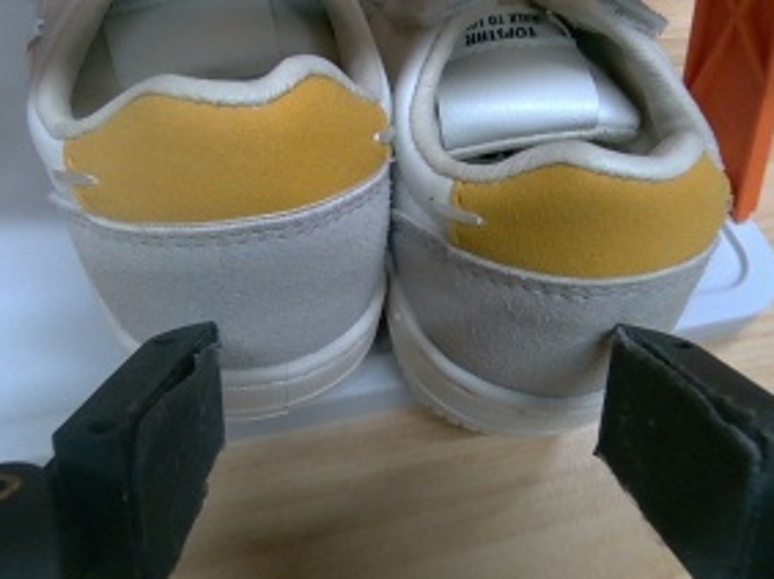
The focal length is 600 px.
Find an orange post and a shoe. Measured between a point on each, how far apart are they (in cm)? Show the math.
Orange post: at (742, 37), depth ≈ 16.3 cm
Shoe: at (209, 102), depth ≈ 7.1 cm
Offset across the image ≈ 13.5 cm
Depth offset = 16.3 − 7.1 = 9.2 cm
Straight-line distance = √(offset across the image² + depth offset²) = √(13.5² + 9.2²) = 16.3 cm
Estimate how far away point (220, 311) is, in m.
0.091
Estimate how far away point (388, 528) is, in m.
0.133
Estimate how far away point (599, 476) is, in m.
0.144
